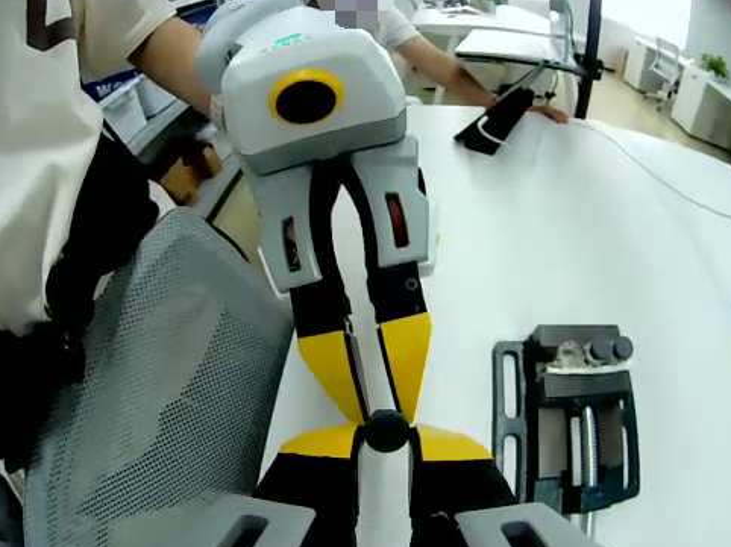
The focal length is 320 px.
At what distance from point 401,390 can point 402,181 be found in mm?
92

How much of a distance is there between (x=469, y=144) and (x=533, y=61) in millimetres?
301

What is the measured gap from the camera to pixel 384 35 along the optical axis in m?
0.670

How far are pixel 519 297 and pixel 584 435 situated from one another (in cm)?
15.0

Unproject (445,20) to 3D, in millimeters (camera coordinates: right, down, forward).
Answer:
(512, -1699, 1611)

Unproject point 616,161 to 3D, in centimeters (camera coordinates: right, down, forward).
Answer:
(43.9, -19.9, 41.3)

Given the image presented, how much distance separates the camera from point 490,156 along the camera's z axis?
44.4 cm

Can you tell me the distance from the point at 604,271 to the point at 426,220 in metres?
0.283

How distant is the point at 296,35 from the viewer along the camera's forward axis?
87mm

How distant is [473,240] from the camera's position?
0.343m

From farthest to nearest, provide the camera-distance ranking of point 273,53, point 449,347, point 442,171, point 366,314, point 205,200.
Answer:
point 205,200, point 442,171, point 366,314, point 449,347, point 273,53

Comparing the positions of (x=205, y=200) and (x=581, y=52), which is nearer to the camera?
(x=581, y=52)

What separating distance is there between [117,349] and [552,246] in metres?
0.434

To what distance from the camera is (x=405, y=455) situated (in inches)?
8.60

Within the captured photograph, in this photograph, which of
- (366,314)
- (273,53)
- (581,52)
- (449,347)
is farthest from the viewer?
(581,52)

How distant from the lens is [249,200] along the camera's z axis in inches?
68.76

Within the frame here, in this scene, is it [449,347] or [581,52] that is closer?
[449,347]

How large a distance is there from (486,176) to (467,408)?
1.034 feet

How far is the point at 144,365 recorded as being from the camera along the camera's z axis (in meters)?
0.204

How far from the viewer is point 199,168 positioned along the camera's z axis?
1.611 m

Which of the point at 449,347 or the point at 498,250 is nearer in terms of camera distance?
the point at 449,347

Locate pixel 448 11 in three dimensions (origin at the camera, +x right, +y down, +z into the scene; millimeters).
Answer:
(666, -2212, 1970)

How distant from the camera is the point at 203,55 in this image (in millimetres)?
101
